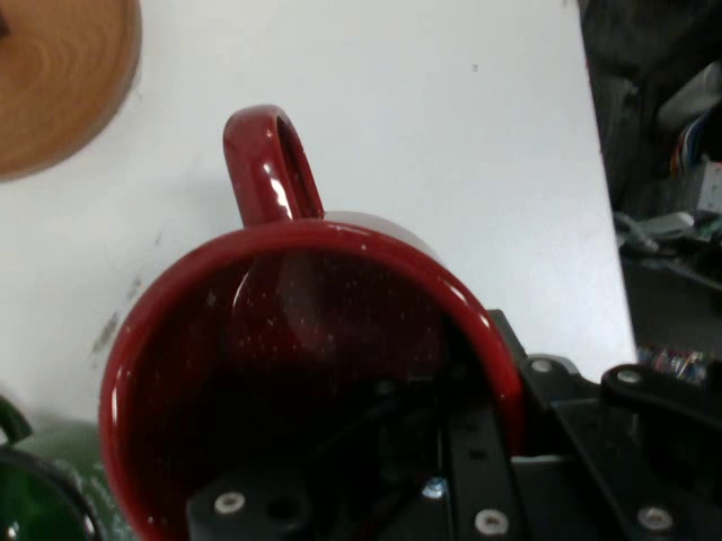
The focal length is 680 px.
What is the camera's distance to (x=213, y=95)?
0.324 meters

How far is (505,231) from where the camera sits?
1.036ft

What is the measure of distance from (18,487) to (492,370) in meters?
0.258

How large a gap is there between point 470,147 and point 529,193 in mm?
35

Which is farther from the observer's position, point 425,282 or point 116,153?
point 116,153

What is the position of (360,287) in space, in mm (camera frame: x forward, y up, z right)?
(208, -6, 0)

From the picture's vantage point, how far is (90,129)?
1.032 ft

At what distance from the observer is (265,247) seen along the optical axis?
0.145 m

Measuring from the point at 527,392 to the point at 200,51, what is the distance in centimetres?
25.0

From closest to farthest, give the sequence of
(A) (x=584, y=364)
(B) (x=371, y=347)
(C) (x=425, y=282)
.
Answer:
1. (C) (x=425, y=282)
2. (B) (x=371, y=347)
3. (A) (x=584, y=364)

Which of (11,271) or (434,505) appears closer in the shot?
(434,505)

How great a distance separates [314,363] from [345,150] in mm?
137

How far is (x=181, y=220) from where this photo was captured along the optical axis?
0.322 metres

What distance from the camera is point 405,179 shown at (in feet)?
1.044

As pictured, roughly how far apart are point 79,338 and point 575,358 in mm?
230

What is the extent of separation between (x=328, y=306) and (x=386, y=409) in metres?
0.076

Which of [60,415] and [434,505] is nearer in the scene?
[434,505]

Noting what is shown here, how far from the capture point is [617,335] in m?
0.313

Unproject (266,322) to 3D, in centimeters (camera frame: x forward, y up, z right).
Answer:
(21.1, -1.7, -2.9)

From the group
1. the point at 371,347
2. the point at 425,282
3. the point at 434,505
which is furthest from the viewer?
the point at 371,347

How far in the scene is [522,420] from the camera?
14.4 cm

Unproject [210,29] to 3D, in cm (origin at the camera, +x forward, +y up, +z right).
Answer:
(32.6, 11.4, -7.2)

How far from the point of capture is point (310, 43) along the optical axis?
32.3 cm
